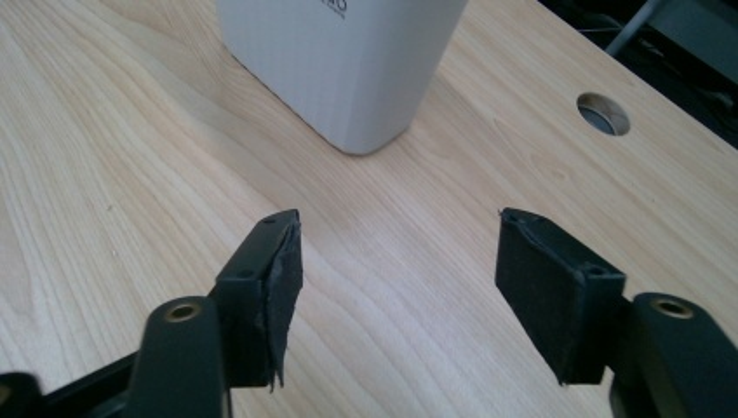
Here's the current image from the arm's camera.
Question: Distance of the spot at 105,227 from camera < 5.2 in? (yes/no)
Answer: no

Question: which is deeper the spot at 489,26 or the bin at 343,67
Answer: That would be the spot at 489,26.

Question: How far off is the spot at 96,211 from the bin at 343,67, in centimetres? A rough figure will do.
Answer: Around 14 cm.

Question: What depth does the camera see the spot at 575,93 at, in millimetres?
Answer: About 329 mm from the camera.

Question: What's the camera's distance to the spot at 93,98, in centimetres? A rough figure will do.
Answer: Its depth is about 23 cm.

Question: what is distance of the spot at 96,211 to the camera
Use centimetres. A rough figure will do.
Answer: The camera is 19 cm from the spot at 96,211.

